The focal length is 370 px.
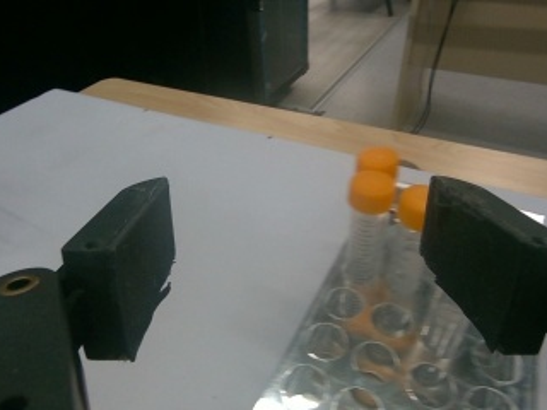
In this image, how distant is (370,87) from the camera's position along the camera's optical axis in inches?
81.66

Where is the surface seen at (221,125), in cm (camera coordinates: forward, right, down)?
(47.6, -6.7, -10.2)

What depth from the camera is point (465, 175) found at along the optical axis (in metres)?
0.40

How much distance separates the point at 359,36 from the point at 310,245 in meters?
2.78

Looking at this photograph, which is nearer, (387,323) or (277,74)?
(387,323)

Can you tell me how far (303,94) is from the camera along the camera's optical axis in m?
2.05

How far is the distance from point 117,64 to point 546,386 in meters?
1.38

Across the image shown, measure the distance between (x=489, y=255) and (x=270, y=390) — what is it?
11.8cm

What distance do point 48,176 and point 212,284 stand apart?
259mm

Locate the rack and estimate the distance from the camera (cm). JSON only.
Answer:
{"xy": [388, 351], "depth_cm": 16.8}

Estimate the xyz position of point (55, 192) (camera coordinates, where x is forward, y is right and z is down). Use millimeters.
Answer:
(394, -233, -14)

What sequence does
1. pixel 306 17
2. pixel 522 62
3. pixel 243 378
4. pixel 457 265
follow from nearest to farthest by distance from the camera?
pixel 457 265
pixel 243 378
pixel 522 62
pixel 306 17

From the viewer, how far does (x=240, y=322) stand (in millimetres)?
265

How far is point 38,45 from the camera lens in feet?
3.19

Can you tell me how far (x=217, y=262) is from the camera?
1.009 feet

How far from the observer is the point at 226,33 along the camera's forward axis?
59.32 inches

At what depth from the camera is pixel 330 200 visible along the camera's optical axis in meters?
0.36
